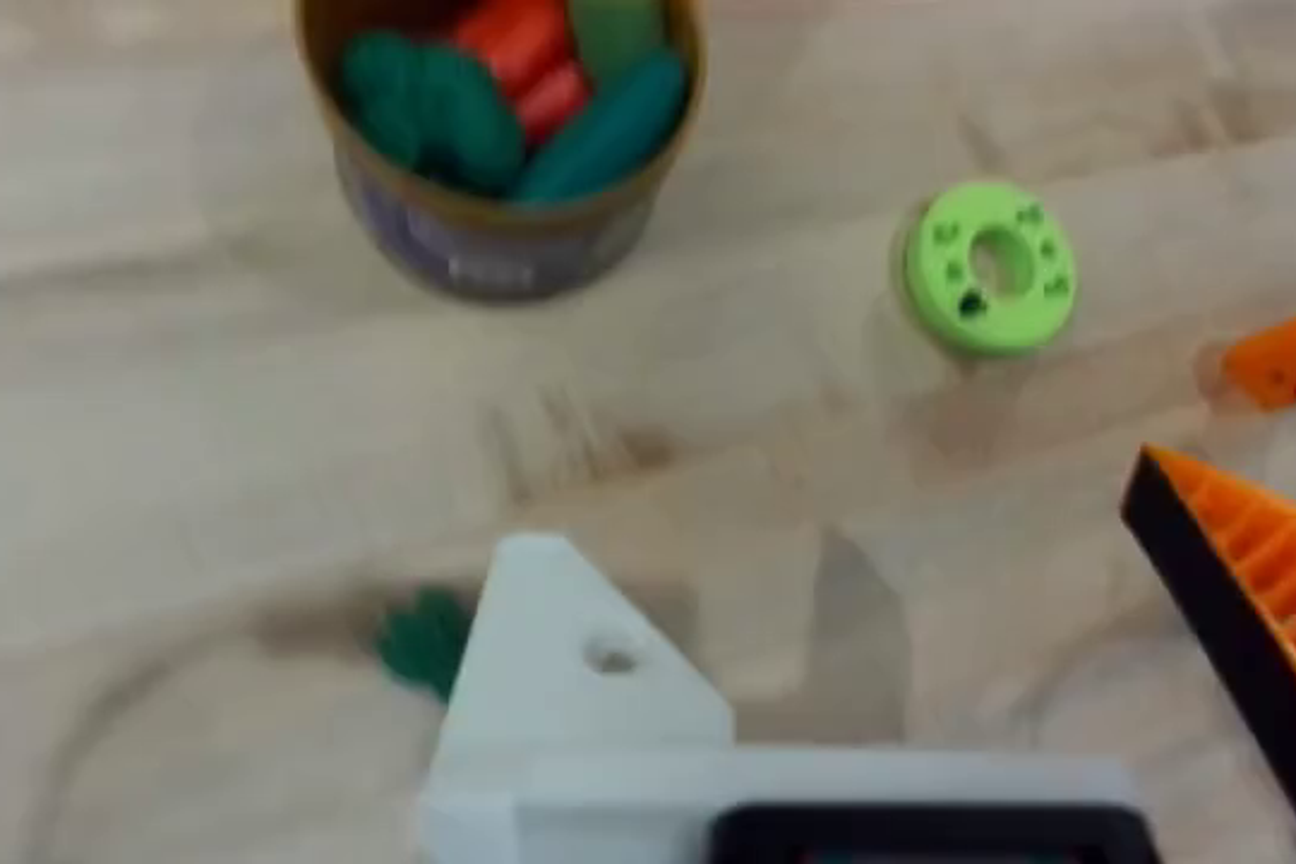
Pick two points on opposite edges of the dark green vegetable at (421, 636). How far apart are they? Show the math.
Actual size ≈ 3.9 cm
Endpoints: (407, 681), (440, 583)
Size in the image = √((440 - 407)² + (681 - 583)²) = 103 px
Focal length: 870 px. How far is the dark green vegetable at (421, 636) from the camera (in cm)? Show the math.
Distance from the camera = focal length · actual size / size in the image = 870 · 3.9 / 103 = 32.9 cm
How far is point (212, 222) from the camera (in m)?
0.359
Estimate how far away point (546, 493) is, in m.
0.372
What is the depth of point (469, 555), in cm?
35.7
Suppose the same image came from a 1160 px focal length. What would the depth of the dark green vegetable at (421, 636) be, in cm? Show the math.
Distance from the camera = focal length · actual size / size in the image = 1160 · 3.9 / 103 = 43.9 cm
